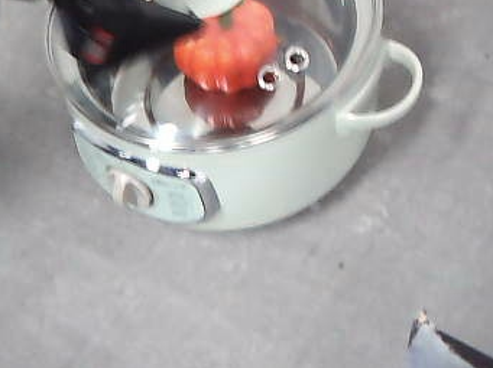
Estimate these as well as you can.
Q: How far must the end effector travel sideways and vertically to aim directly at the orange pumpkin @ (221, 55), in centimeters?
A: right by 3 centimeters / up by 0 centimeters
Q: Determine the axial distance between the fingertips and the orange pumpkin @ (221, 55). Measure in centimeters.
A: 39 centimeters
